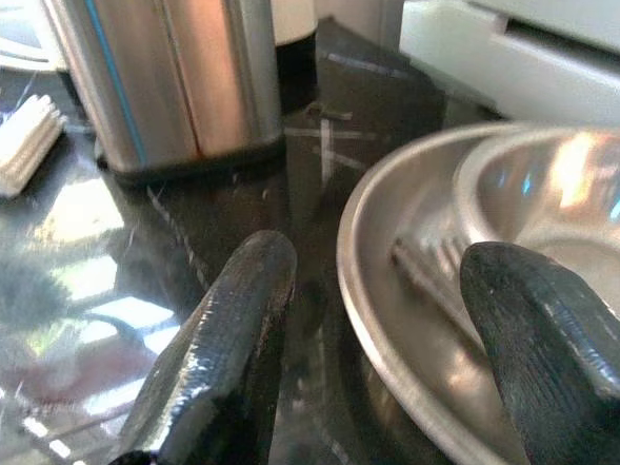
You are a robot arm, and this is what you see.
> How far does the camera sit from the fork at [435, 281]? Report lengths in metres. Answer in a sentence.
The camera is 0.16 meters from the fork at [435, 281].
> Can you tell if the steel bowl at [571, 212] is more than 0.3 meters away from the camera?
No.
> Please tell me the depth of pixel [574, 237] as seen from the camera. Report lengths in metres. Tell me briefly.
Roughly 0.18 meters.
